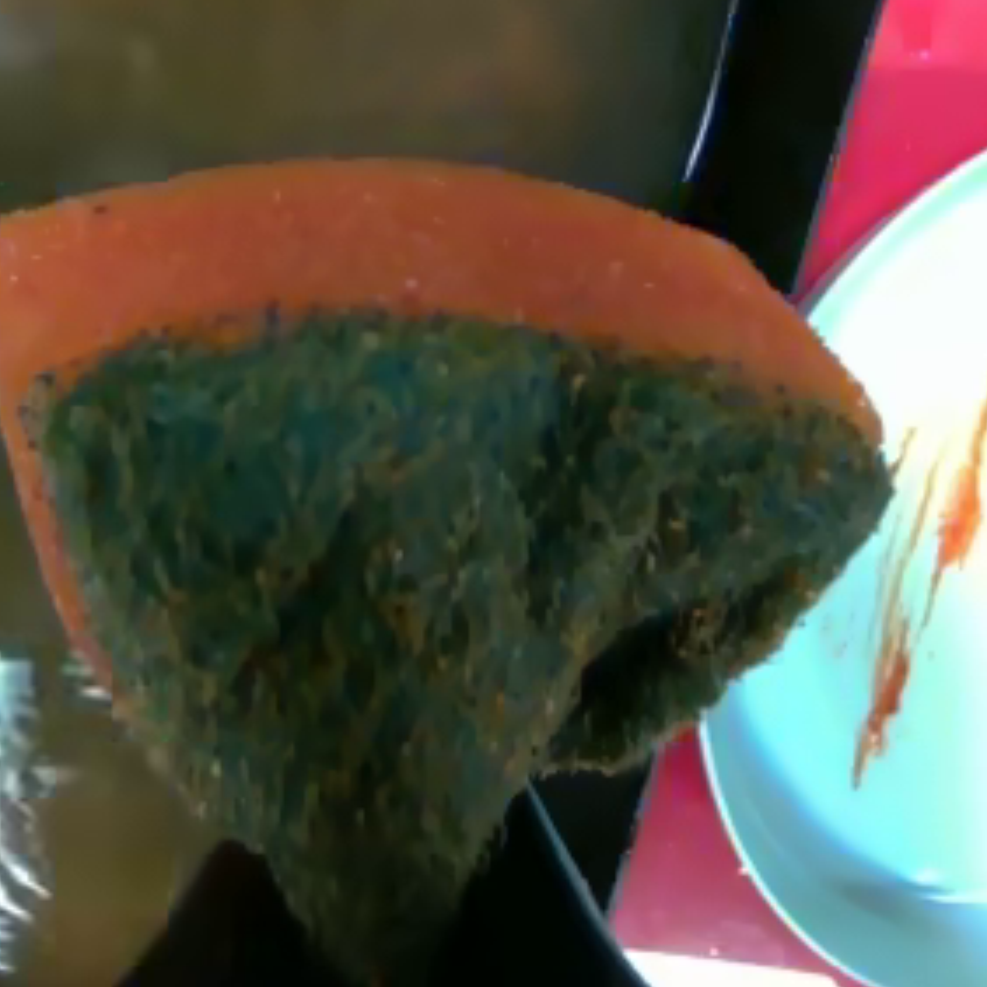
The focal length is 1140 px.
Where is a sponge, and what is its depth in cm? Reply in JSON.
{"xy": [428, 505], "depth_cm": 6.7}
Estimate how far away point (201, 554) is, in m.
0.07
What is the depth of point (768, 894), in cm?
21.9
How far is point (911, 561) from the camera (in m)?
0.23
